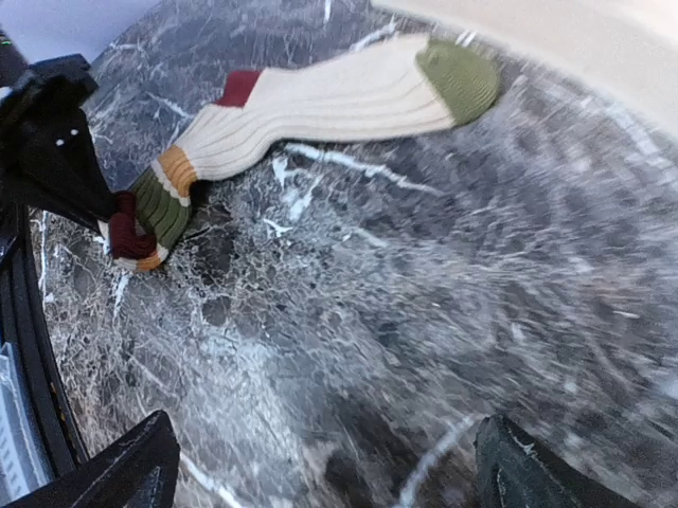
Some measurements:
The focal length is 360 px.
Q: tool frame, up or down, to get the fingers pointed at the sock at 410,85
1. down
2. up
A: 2.
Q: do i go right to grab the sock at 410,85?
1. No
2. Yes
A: 2.
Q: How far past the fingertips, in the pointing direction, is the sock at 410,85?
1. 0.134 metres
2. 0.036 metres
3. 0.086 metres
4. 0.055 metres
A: 1.
